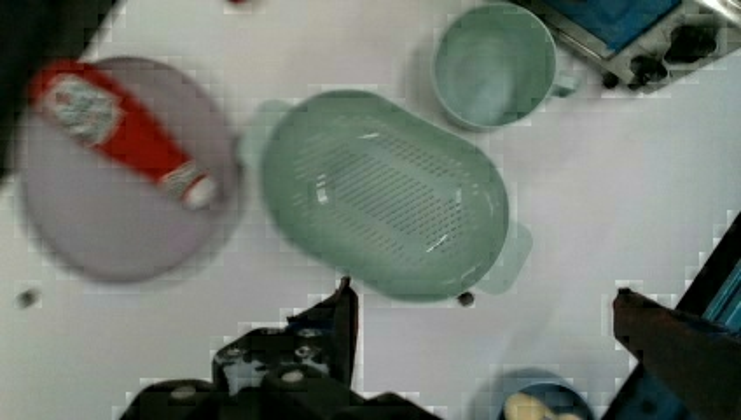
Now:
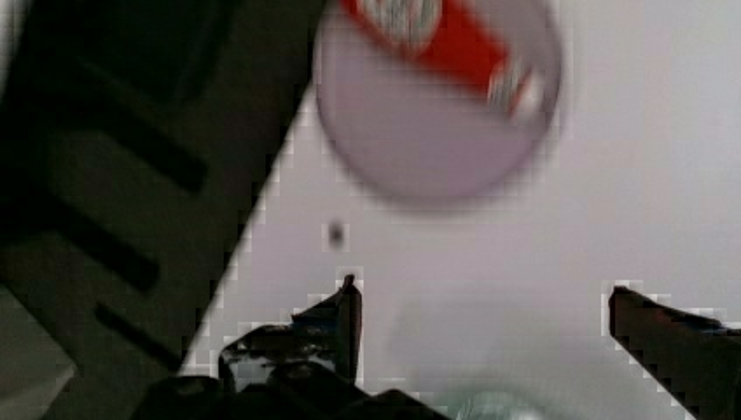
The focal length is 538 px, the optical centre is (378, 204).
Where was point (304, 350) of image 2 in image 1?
on the gripper
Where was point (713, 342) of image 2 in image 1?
on the gripper
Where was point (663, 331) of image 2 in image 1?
on the gripper
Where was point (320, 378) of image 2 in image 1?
on the gripper
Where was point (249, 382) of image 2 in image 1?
on the gripper
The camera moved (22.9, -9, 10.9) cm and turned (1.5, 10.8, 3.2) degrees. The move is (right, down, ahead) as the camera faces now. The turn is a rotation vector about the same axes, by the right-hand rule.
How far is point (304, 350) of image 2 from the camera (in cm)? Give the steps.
Match in image 1: it moves with the camera, so can't triangulate
Depth by eye ~ 11.5 cm
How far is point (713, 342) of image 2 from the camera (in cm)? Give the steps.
Match in image 1: it moves with the camera, so can't triangulate
Depth by eye ~ 12.2 cm
